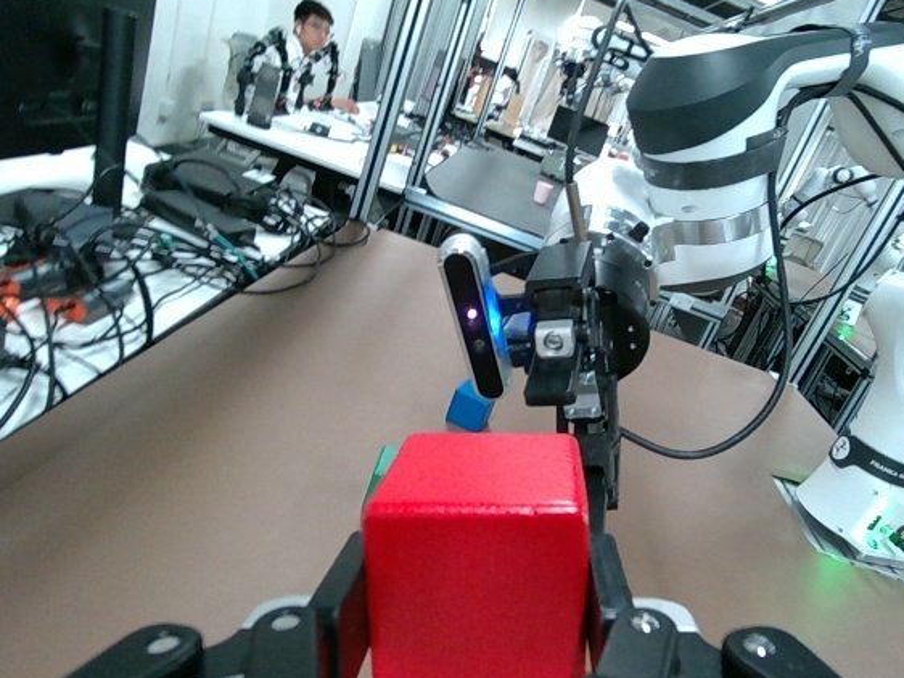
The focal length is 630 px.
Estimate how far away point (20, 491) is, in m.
0.521
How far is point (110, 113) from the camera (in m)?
0.978
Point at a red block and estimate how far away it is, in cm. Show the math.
Location: (476, 517)
Endpoints: (367, 569), (587, 569)
Size in the image = 587 - 367 = 220 px
Physical size ≈ 4.6 cm
Depth = focal length × physical size / size in the image = 630 × 4.6 / 220 = 13.2 cm
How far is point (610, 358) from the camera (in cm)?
42.7
